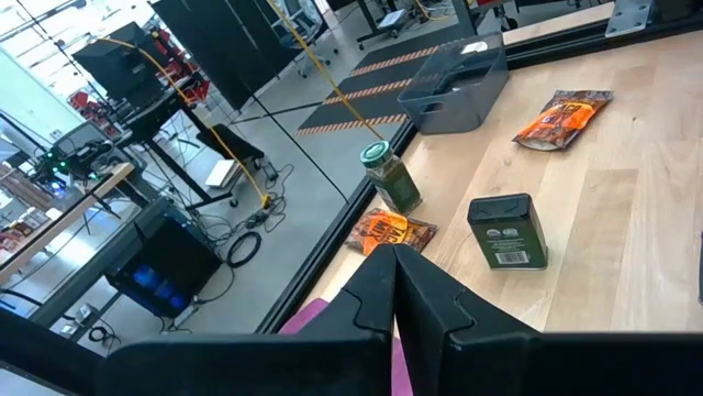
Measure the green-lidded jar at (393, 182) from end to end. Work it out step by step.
Actual size ≈ 11.5 cm
Endpoints: (371, 144), (410, 211)
Apparent size = √((410 - 371)² + (211 - 144)²) = 78 px
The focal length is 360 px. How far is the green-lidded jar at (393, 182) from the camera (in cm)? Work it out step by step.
Distance from the camera = focal length · actual size / apparent size = 360 · 11.5 / 78 = 53.1 cm
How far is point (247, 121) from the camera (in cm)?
501.4
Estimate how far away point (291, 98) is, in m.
4.752
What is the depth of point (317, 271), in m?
0.527
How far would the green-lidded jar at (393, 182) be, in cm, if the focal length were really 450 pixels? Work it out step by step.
Distance from the camera = focal length · actual size / apparent size = 450 · 11.5 / 78 = 66.3 cm
